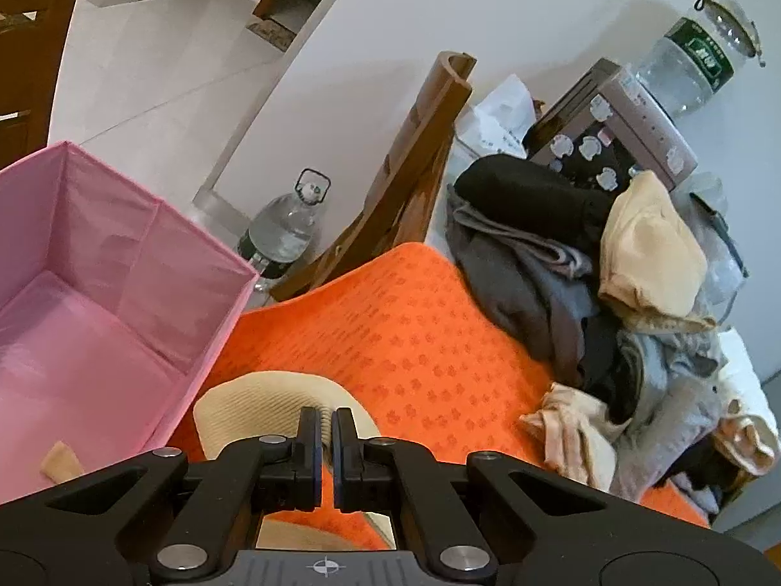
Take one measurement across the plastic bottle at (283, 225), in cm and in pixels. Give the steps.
True span: about 16.3 cm
Endpoints: (263, 208), (307, 246)
Span in the image = sqrt((307 - 263)^2 + (246 - 208)^2) = 58 px
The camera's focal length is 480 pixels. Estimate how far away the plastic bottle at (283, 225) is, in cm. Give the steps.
Distance = focal length * true span / span in the image = 480 * 16.3 / 58 = 134.9 cm
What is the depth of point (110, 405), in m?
0.546
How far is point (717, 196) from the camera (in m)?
0.869
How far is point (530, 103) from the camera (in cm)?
83.4
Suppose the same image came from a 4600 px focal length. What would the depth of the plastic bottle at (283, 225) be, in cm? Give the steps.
Distance = focal length * true span / span in the image = 4600 * 16.3 / 58 = 1292.8 cm
